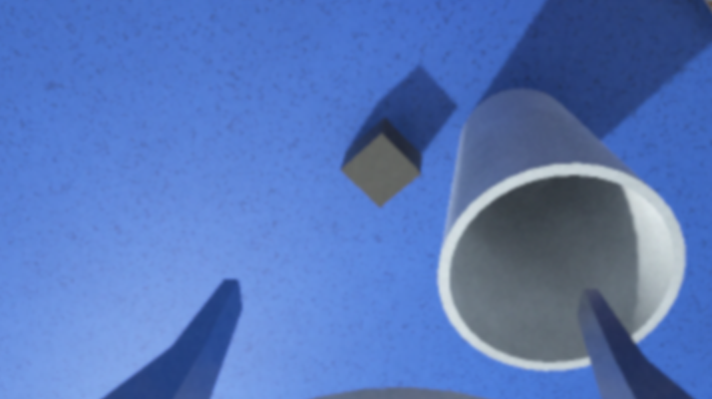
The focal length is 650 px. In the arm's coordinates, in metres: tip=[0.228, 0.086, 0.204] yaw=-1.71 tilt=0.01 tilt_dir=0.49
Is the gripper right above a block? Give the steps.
Block: at (382, 163)
Going straight down, the gripper lands at: (418, 103)
Gap right in the picture ≈ -0.013 m
Gap up in the picture ≈ -0.018 m
Picture right, in the arm's axes = (cos(yaw), sin(yaw)) = (cos(-1.71), sin(-1.71)) = (-0.139, -0.990)
Picture up, in the arm's axes = (-sin(yaw), cos(yaw)) = (0.990, -0.139)
Move = gap right * picture right + gap up * picture up = -0.013 * (-0.139, -0.990) + (-0.018) * (0.990, -0.139) = (-0.016, 0.015) m
New position = tip + move = (0.228, 0.086) + (-0.016, 0.015) = (0.212, 0.101) m
Distance to move = sqrt((-0.016)^2 + 0.015^2) = 0.022 m
Lined up (within 0.02 m)? 0.022 >= 0.02, so no
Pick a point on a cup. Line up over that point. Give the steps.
Cup: at (550, 235)
Going straight down, the gripper lands at: (418, 103)
Gap right in the picture ≈ 0.052 m
Gap up in the picture ≈ -0.038 m
Picture right, in the arm's axes = (cos(yaw), sin(yaw)) = (cos(-1.71), sin(-1.71)) = (-0.139, -0.990)
Picture up, in the arm's axes = (-sin(yaw), cos(yaw)) = (0.990, -0.139)
Move = gap right * picture right + gap up * picture up = 0.052 * (-0.139, -0.990) + (-0.038) * (0.990, -0.139) = (-0.045, -0.046) m
New position = tip + move = (0.228, 0.086) + (-0.045, -0.046) = (0.183, 0.040) m
Distance to move = sqrt((-0.045)^2 + (-0.046)^2) = 0.064 m
Lined up to begin with (within 0.02 m)? 0.064 >= 0.02, so no
